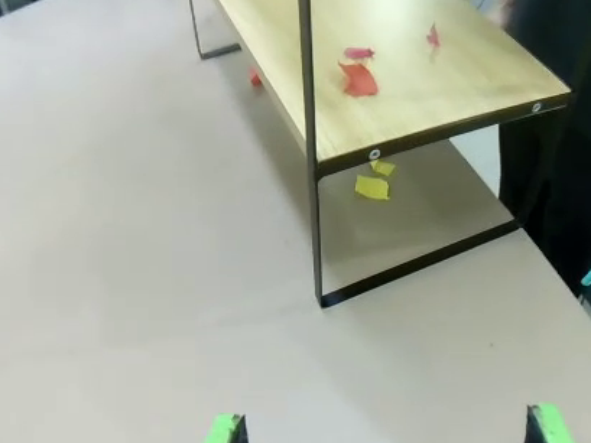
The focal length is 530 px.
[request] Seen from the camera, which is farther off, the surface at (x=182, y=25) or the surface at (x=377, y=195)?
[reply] surface at (x=182, y=25)
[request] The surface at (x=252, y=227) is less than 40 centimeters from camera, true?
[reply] No
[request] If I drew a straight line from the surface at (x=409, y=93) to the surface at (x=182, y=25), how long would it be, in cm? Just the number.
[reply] 53.0
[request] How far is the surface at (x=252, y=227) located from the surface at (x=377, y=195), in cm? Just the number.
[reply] 11.6
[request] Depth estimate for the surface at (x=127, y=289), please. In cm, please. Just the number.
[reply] 45.1
